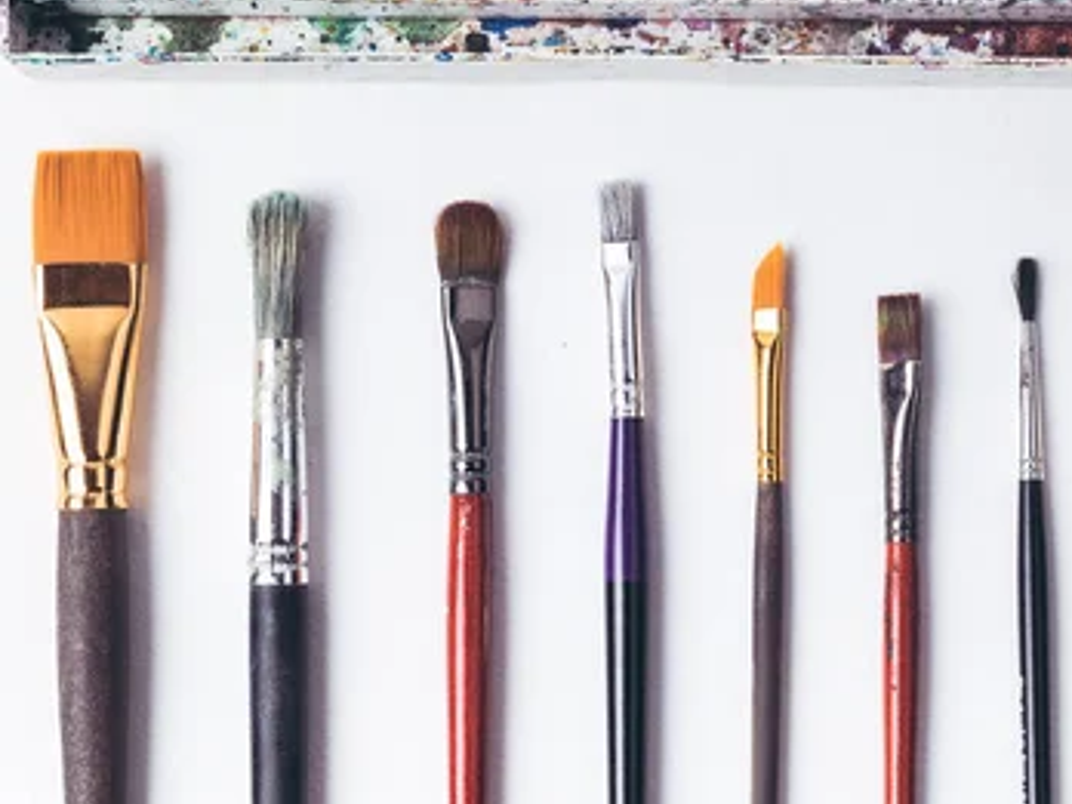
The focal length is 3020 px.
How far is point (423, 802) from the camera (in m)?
0.64
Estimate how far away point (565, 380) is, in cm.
65.6
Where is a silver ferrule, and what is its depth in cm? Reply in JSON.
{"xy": [278, 463], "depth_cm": 64.1}
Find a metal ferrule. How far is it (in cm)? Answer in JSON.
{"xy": [90, 374], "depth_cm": 64.1}
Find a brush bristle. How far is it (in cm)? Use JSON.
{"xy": [278, 263], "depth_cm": 64.8}
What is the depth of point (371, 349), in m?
0.66
